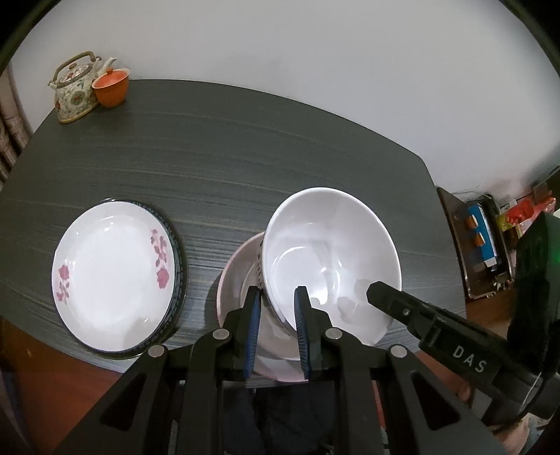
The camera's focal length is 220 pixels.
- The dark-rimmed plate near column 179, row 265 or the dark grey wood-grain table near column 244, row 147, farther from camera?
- The dark grey wood-grain table
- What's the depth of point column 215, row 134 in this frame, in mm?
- 351 millimeters
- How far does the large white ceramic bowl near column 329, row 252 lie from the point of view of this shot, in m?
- 0.189 meters
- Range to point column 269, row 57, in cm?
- 38.0 centimeters
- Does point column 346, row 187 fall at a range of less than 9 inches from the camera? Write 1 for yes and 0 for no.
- 0
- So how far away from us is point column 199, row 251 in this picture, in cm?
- 25.3 centimeters
